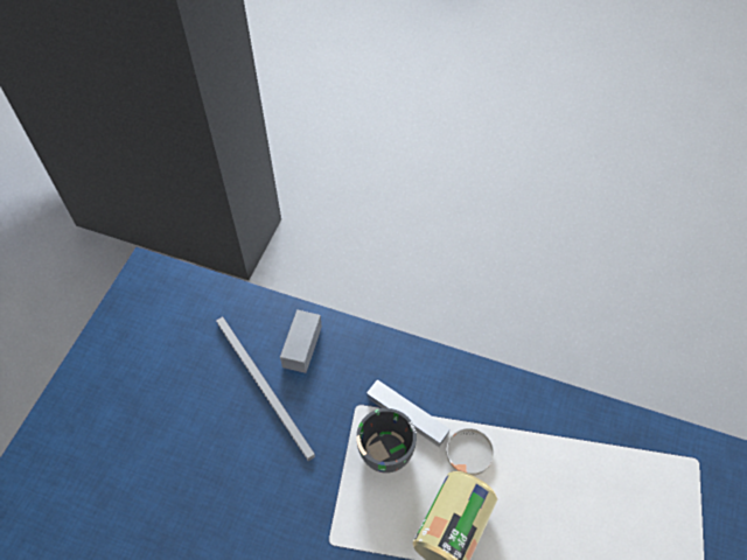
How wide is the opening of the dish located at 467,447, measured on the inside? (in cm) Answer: 6
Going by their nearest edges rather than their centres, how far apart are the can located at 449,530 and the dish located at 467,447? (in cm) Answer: 2
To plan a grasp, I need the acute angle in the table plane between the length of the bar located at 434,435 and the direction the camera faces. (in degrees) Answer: 53
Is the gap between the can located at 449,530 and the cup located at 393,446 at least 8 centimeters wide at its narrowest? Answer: no
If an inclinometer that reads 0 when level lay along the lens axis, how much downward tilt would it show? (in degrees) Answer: 57
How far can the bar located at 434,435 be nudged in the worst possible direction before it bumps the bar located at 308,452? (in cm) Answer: 11
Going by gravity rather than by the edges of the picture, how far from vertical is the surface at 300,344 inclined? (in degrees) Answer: 90
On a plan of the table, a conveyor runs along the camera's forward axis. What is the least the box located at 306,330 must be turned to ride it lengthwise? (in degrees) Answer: 15
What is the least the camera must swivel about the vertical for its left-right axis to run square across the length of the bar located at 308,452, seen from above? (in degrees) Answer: 34
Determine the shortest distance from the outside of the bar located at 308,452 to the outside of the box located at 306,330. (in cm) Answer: 3
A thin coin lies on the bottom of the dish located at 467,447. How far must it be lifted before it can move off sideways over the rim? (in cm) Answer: 1
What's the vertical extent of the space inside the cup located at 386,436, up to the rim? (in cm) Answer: 6
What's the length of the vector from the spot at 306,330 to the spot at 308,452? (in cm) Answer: 18
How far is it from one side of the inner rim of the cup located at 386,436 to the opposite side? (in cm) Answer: 7
